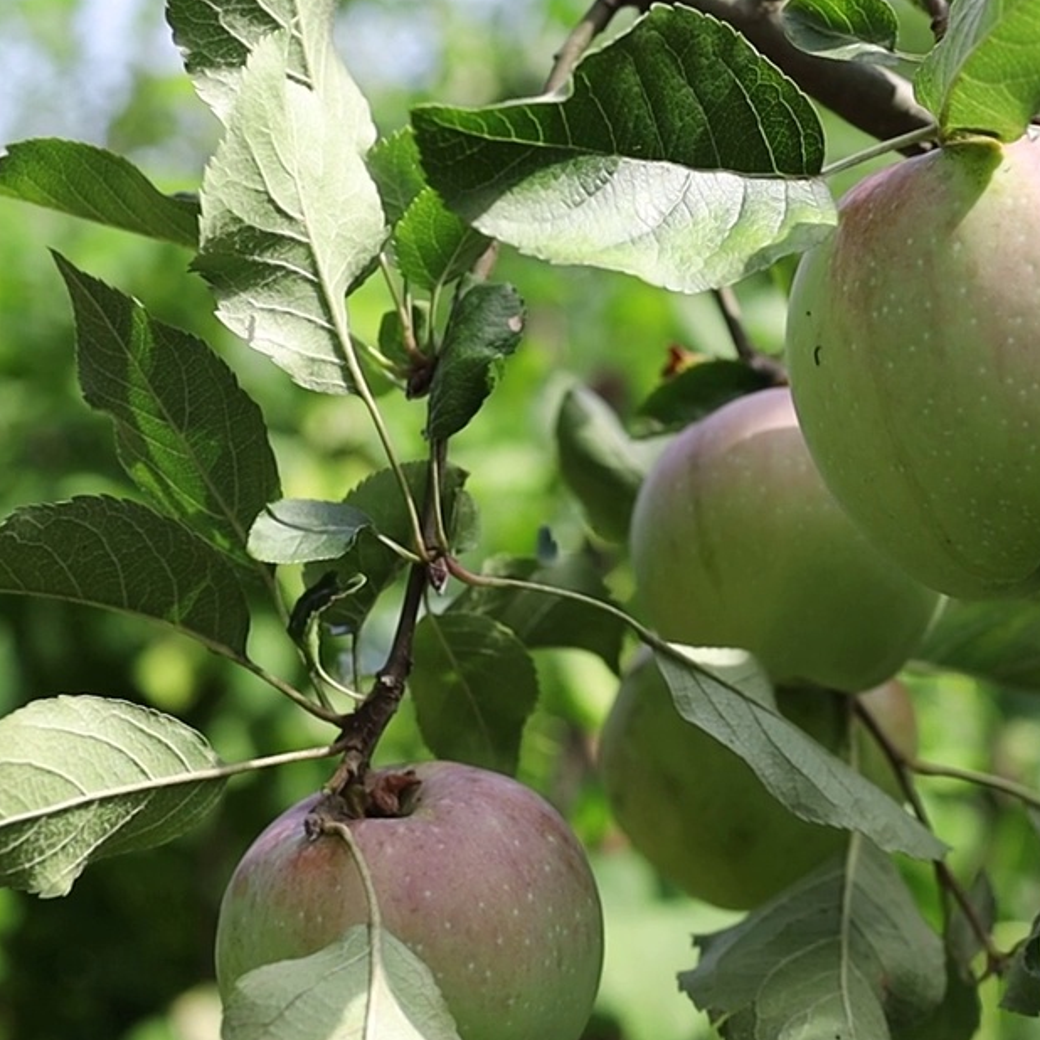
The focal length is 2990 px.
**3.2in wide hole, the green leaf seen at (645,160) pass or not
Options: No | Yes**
Yes

